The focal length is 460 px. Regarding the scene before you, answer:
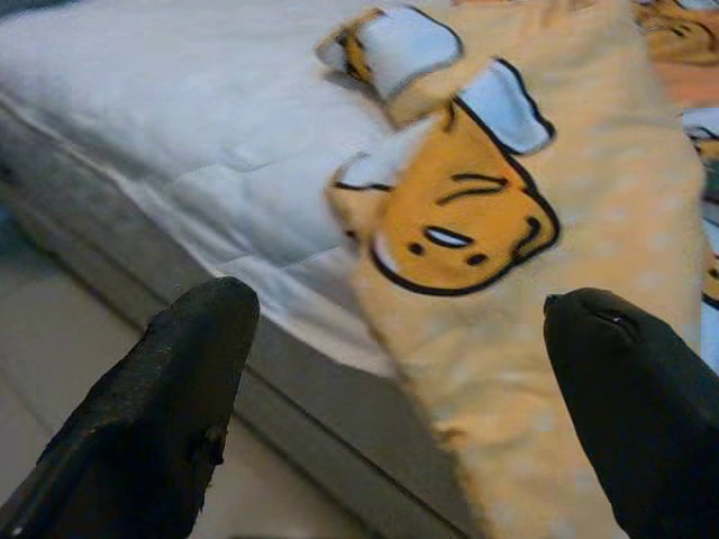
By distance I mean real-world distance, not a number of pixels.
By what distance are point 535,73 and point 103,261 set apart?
0.768m

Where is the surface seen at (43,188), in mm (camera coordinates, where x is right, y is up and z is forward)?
(-573, 149, 808)

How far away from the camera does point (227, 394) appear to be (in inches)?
3.44

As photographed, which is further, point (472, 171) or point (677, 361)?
point (472, 171)

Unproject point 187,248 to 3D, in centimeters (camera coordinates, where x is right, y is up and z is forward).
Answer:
(-19.8, 2.5, 51.0)

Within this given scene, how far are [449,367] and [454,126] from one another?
0.547 feet

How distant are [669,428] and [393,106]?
421mm

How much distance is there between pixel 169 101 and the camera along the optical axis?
54.5 cm

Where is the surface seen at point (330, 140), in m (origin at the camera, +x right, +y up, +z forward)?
(-0.033, 0.130, 0.454)

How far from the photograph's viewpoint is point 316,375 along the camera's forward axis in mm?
474

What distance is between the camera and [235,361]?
9.3 centimetres

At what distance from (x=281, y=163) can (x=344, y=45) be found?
6.31 inches

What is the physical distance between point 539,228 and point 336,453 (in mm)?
407

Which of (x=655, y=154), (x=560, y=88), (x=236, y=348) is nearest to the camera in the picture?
(x=236, y=348)

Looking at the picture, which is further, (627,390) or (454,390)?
(454,390)

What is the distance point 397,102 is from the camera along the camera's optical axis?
43.6cm

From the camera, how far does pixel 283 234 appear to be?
0.423m

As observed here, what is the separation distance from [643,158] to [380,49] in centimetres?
27.4

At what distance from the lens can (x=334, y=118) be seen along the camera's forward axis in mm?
483

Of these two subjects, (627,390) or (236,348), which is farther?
(236,348)

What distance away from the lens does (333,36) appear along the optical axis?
514 millimetres

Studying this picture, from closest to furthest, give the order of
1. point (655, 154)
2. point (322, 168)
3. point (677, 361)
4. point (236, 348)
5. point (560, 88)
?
1. point (677, 361)
2. point (236, 348)
3. point (655, 154)
4. point (560, 88)
5. point (322, 168)

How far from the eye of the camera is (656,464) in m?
0.066
